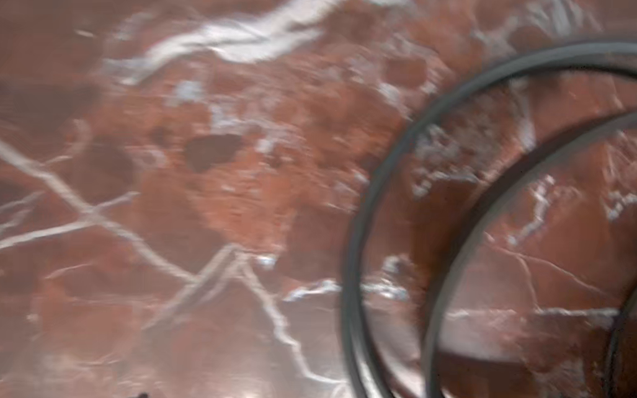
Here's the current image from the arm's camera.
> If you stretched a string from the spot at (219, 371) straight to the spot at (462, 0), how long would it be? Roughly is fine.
about 0.19 metres
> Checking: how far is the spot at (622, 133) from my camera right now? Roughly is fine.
about 0.18 metres
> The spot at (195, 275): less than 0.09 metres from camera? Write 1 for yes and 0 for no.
0
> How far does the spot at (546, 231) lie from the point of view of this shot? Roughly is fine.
about 0.18 metres
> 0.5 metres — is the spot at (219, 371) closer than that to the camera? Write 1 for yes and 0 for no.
1
